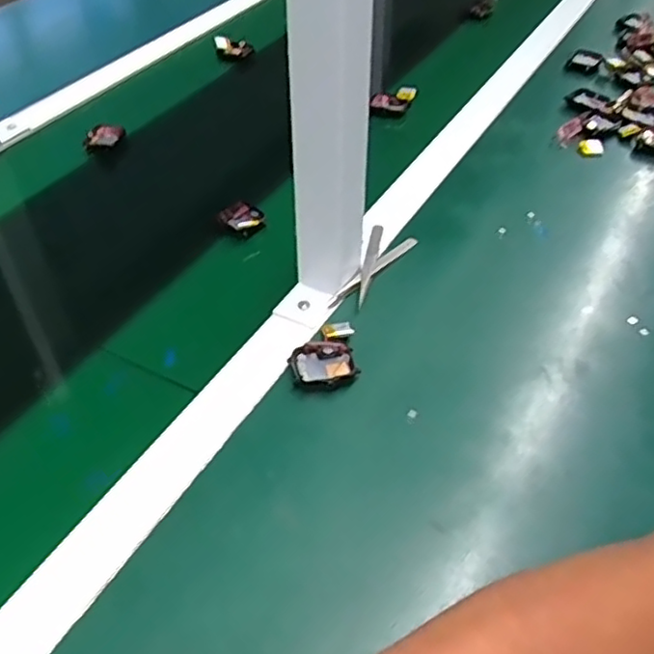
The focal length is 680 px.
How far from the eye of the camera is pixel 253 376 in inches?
19.16

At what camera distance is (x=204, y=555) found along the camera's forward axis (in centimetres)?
39.5

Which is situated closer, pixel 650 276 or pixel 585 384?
pixel 585 384

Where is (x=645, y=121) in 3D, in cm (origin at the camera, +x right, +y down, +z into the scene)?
(33.3, -21.5, 71.6)

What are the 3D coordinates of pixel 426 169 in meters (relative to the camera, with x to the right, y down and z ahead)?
(0.164, -0.259, 1.118)

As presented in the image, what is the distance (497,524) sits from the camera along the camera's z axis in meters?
0.410

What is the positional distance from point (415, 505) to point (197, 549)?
0.134m

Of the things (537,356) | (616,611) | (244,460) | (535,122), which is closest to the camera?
(616,611)

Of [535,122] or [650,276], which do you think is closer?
[650,276]

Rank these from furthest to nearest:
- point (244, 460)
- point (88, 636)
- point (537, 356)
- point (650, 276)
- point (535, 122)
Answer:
point (535, 122)
point (650, 276)
point (537, 356)
point (244, 460)
point (88, 636)

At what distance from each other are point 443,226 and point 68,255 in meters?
0.456

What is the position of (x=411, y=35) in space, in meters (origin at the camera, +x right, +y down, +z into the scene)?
(0.162, -0.559, 1.304)

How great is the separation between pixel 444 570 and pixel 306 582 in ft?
0.259

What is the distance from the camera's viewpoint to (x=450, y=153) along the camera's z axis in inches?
42.59

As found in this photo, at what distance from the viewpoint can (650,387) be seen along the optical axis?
1.600ft

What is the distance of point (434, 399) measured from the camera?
48.1cm

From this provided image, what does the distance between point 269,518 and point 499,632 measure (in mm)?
159

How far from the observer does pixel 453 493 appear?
1.395 ft

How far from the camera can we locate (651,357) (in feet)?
1.638

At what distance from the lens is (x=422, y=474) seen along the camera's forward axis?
1.424ft

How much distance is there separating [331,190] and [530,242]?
0.212 meters

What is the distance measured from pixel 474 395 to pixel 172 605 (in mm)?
243

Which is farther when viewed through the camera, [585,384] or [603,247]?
[603,247]
